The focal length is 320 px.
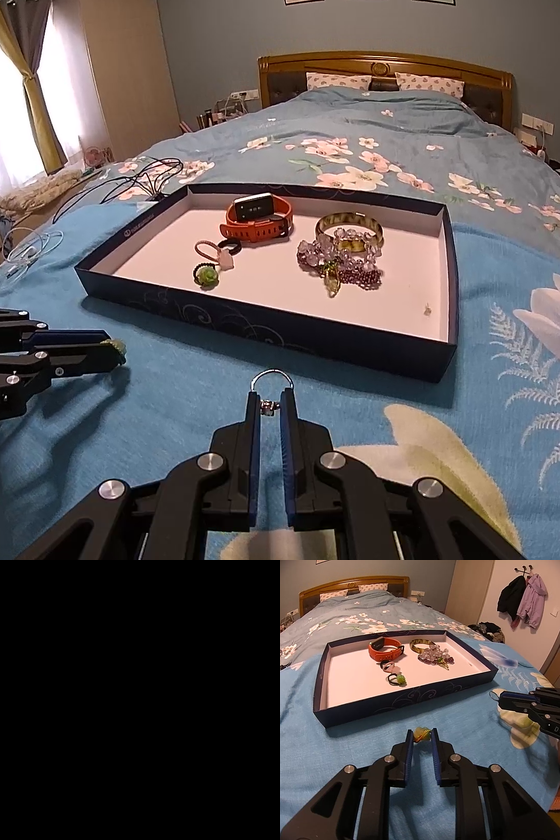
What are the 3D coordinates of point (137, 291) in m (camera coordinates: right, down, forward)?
(-0.104, 0.006, 0.215)

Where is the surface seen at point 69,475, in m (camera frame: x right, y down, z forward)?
(-0.118, 0.104, 0.121)

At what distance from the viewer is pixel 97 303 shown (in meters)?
0.25

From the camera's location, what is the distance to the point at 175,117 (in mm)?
2627

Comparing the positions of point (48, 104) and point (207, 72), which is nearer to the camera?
point (48, 104)

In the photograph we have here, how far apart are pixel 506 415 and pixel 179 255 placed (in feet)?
0.95

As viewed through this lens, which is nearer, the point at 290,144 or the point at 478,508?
the point at 478,508

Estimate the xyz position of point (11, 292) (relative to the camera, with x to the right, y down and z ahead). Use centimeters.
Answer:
(-33.2, 0.2, 28.9)

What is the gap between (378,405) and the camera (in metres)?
0.15

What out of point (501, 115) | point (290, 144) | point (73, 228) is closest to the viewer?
point (73, 228)

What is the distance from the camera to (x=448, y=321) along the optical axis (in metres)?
0.17

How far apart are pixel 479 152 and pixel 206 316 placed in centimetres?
117.2

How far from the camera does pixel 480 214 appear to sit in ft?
1.62

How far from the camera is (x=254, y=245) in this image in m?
0.29

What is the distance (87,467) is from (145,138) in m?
2.85

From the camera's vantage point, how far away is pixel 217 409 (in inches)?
6.16

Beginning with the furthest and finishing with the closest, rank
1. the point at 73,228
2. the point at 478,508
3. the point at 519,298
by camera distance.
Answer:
the point at 73,228 → the point at 519,298 → the point at 478,508

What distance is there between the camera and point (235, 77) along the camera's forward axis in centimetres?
223.0

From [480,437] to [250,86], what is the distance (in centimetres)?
272.3

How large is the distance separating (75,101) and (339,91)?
208.0 cm

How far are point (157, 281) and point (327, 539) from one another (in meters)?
0.23

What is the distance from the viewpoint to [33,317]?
0.798 ft

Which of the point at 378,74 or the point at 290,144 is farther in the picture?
the point at 378,74
